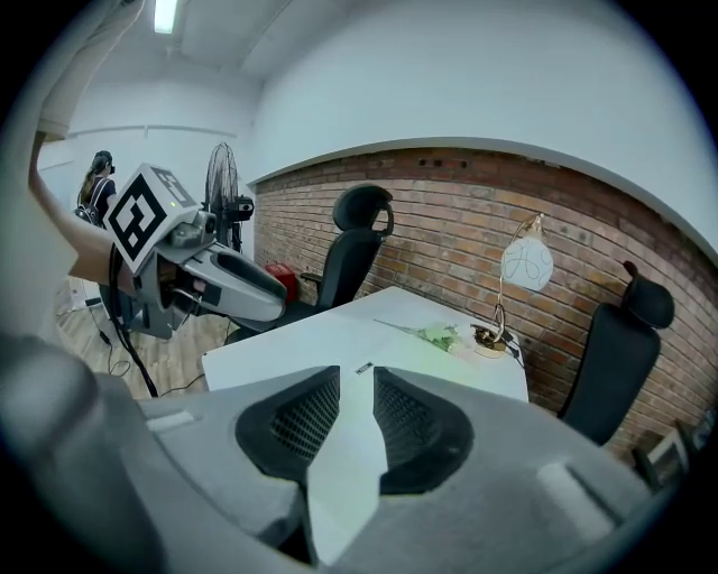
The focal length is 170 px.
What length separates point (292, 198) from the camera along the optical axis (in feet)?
4.585

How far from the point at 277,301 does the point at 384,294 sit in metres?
0.606

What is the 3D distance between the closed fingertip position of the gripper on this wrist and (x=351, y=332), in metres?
0.352

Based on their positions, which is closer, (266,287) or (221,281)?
(221,281)

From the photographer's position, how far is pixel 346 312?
1.785 feet

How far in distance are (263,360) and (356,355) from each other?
20.1 centimetres

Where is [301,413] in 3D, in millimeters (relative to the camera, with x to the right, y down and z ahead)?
(-26, 62, 68)

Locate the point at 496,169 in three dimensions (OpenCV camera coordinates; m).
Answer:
(0.553, -0.448, 0.483)

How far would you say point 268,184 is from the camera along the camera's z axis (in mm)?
1689

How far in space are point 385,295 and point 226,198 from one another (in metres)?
1.059

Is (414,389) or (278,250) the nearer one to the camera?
(414,389)

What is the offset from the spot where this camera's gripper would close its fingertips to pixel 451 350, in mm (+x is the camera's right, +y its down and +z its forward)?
(225, 100, 239)

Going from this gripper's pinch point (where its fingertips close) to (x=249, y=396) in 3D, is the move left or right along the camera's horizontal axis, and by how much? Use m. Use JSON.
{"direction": "left", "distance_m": 0.041}

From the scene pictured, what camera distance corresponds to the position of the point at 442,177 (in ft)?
2.073

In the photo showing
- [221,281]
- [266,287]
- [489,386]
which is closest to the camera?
[221,281]

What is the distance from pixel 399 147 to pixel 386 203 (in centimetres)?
36.9

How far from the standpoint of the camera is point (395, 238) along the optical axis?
0.838 metres

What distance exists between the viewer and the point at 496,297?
0.578 m

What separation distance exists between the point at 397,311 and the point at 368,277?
0.415 metres

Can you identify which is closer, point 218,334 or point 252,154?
point 218,334

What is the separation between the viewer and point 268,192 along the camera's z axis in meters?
1.710

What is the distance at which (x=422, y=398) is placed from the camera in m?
0.068

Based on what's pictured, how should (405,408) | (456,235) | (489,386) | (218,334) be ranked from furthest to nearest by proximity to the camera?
1. (218,334)
2. (456,235)
3. (489,386)
4. (405,408)

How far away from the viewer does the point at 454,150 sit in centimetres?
56.5

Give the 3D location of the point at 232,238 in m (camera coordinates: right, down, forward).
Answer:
(-0.778, -0.286, 0.925)

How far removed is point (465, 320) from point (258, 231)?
7.848 feet

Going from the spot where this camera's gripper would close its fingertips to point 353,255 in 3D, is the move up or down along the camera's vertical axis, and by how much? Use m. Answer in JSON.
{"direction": "up", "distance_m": 0.139}
